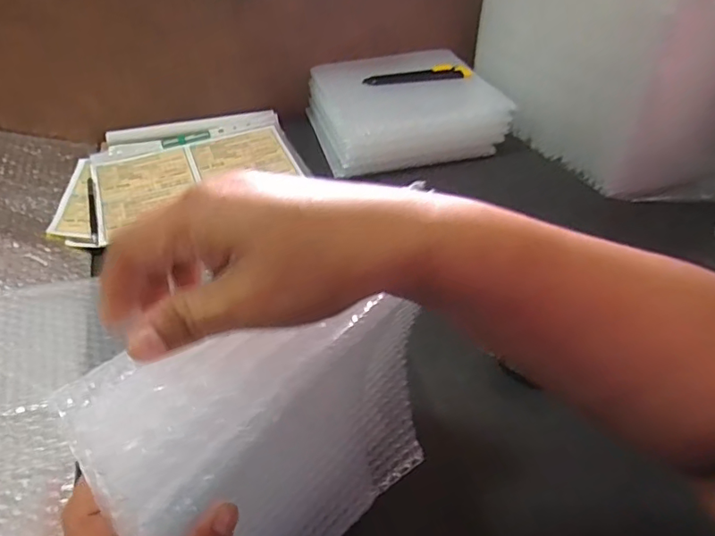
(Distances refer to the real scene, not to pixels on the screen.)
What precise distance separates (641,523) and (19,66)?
963 mm

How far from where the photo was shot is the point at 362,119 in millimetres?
787

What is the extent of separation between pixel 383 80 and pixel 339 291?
0.733 meters

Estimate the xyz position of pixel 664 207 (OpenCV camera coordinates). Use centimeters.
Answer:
(38.7, -7.5, 71.6)

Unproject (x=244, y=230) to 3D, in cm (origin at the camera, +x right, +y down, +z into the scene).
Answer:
(-4.0, -1.3, 18.1)

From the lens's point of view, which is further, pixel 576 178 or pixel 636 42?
pixel 576 178

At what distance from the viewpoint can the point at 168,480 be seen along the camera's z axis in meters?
0.181

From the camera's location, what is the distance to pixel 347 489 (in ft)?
1.260

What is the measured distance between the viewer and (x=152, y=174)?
0.778 meters

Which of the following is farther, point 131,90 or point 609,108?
point 131,90

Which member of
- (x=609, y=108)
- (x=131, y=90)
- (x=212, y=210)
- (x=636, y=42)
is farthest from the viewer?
(x=131, y=90)

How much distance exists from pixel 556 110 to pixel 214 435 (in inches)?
29.03

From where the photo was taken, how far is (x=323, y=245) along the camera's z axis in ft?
0.598

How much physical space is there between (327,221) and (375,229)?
0.056ft

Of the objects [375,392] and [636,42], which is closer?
[375,392]

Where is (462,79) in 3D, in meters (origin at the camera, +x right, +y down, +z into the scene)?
(0.161, -0.296, 0.869)

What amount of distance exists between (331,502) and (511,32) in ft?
2.345

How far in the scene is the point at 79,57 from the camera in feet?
2.668

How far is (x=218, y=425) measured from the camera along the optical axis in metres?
0.198

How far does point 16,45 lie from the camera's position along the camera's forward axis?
0.766m

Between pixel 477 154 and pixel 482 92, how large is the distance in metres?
0.096

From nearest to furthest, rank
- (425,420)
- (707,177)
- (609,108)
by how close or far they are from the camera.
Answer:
(425,420) → (609,108) → (707,177)

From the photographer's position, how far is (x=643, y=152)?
73.3 centimetres
